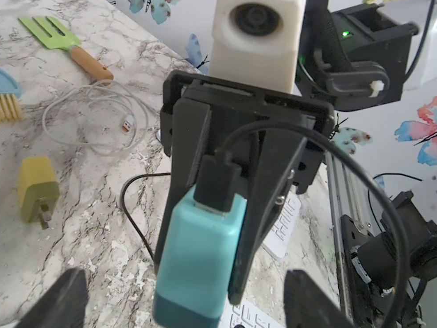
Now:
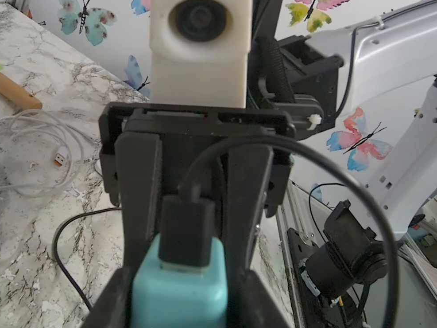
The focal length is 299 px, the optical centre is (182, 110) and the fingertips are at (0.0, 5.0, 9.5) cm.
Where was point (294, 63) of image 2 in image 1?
[362, 29]
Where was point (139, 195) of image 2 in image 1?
[187, 150]
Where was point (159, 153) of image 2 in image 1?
[207, 120]
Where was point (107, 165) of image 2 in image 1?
[165, 124]
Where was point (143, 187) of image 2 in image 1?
[191, 145]
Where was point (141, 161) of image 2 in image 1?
[193, 124]
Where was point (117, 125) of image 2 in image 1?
[177, 91]
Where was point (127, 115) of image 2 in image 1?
[187, 83]
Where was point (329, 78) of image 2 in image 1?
[400, 46]
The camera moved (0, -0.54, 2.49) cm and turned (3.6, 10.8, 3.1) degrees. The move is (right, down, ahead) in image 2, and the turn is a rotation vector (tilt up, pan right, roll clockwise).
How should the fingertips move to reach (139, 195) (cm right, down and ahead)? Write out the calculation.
Match in image 1: (187, 150)
Lens distortion: small, but non-square pixels can throw off triangulation
Estimated depth ≈ 11.5 cm
Right of the camera ≈ -1.6 cm
Down from the camera ≈ 3.0 cm
From the fingertips = (right, down, depth) - fingertips = (-1.6, 3.0, 11.5) - (0.0, 5.0, 9.5) = (-1.6, -2.0, 2.0) cm
Between the fingers? no
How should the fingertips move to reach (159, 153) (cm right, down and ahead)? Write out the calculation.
Match in image 1: (207, 120)
Lens distortion: small, but non-square pixels can throw off triangulation
Estimated depth ≈ 12.5 cm
Right of the camera = (x - centre x) * depth / focal length = (159 - 182) * 12.5 / 299 = -1.0 cm
Down from the camera = (y - centre y) * depth / focal length = (153 - 110) * 12.5 / 299 = 1.8 cm
From the fingertips = (right, down, depth) - fingertips = (-1.0, 1.8, 12.5) - (0.0, 5.0, 9.5) = (-1.0, -3.2, 3.0) cm
Between the fingers? no
